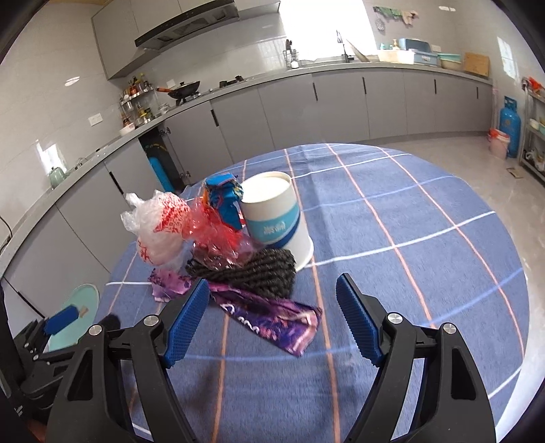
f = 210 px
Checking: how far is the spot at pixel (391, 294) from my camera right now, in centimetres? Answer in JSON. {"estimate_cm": 15.4}
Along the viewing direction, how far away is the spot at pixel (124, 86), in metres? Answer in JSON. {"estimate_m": 1.516}
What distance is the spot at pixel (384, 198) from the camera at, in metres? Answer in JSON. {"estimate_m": 0.248}
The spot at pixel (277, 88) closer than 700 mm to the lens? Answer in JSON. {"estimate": false}
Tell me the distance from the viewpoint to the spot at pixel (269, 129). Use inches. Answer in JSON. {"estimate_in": 61.6}
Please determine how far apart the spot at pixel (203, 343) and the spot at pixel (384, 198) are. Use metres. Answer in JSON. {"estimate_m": 0.271}
